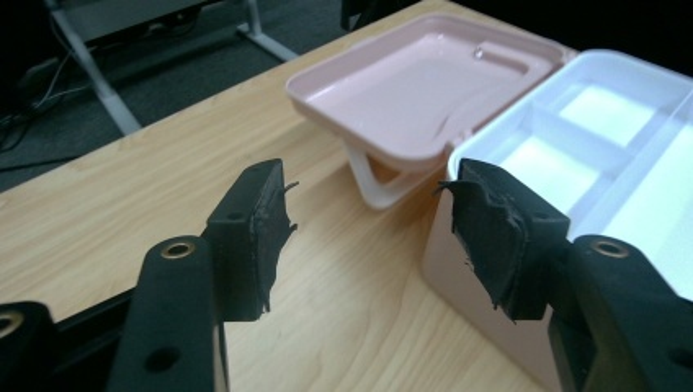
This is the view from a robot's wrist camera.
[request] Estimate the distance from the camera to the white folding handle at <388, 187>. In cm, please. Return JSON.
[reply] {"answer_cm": 31.1}
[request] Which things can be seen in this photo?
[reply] A pink box with an open lid and a white divided tray sits on a wooden table, with black gripper fingers in front and metal legs and cables in the background.
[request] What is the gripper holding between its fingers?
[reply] Nothing, the gap between them is empty
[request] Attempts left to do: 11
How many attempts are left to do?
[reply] There are 11 attempts left to do.
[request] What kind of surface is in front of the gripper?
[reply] A light wood-grain tabletop
